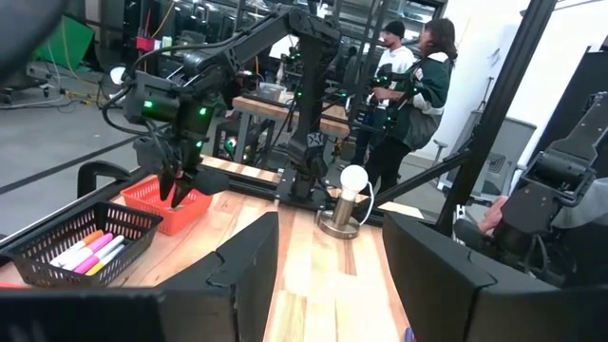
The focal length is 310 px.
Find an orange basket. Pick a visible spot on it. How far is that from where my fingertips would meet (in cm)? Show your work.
Where the fingertips would meet: pixel (334, 227), depth: about 11.0 cm
Orange basket: pixel (142, 195), depth: about 56.9 cm
Forward = object depth - fingertip depth = 56.9 - 11.0 = 45.9 cm
Right of the fingertips: about -31.3 cm
Down from the fingertips: about 2.1 cm
Distance = sqrt(forward^2 + right^2 + down^2) = sqrt(45.9^2 + (-31.3)^2 + 2.1^2) = 55.6 cm
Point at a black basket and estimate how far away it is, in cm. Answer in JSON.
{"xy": [119, 219], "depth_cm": 48.8}
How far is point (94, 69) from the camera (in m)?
4.38
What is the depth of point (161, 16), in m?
3.79
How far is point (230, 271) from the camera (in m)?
0.07
